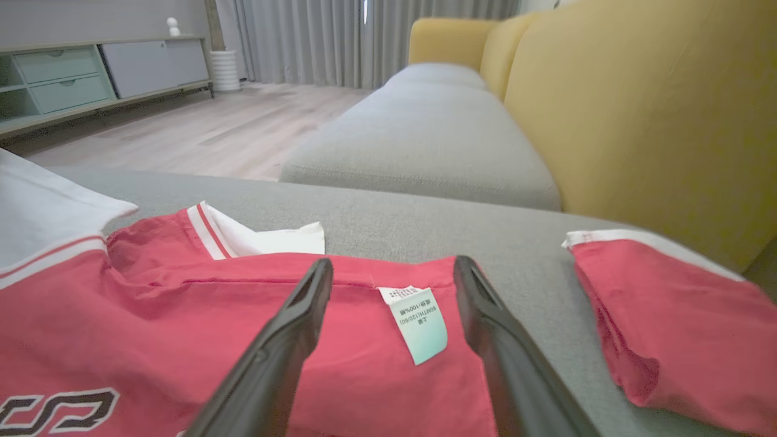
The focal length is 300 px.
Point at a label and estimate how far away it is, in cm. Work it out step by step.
Position in the image: (418, 325)
Edge pixels: (398, 327), (438, 307)
Apparent span = √((438 − 398)² + (327 − 307)²) = 45 px
Actual span ≈ 2.5 cm
Depth = focal length × actual span / apparent span = 300 × 2.5 / 45 = 16.7 cm
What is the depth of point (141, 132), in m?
1.776
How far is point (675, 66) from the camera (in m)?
0.360
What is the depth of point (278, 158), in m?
1.489
